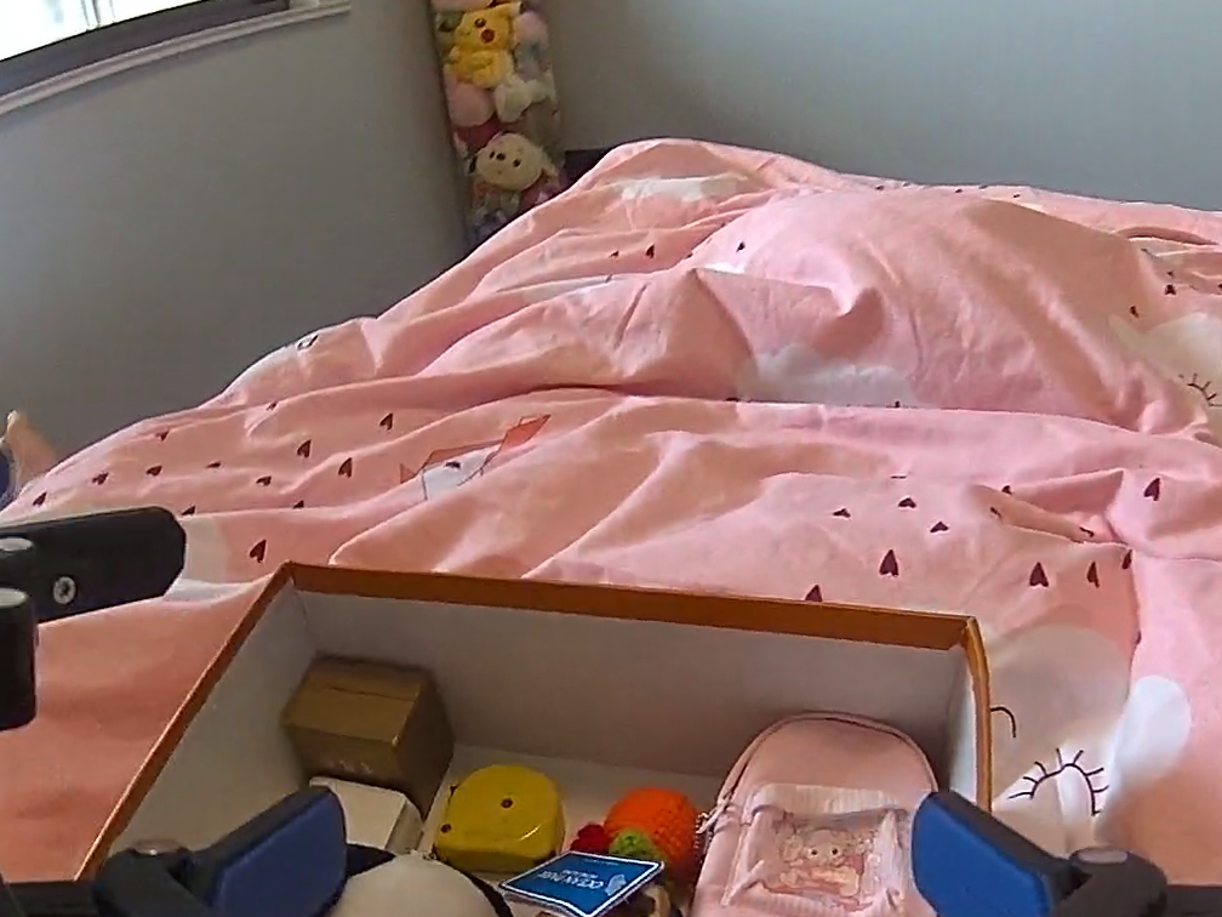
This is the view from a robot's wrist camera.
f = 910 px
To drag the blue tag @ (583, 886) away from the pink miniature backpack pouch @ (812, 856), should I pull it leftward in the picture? Yes
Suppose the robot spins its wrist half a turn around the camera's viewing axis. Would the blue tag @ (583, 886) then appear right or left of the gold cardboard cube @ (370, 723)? Left
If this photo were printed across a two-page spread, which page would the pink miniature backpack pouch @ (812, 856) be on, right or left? Right
